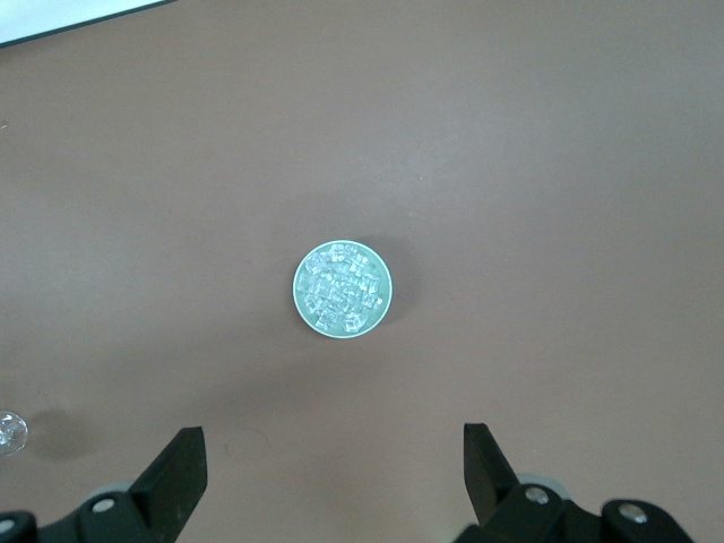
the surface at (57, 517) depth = 68.4 centimetres.
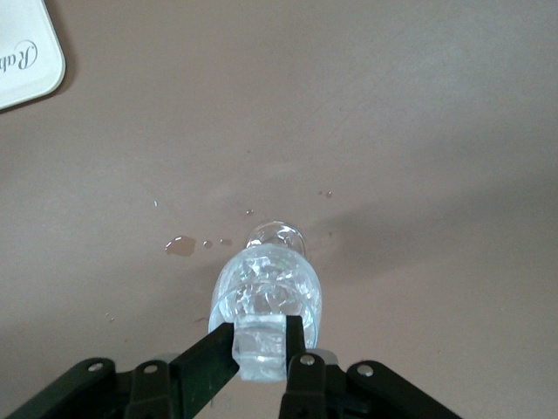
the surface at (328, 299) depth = 39.8 centimetres.
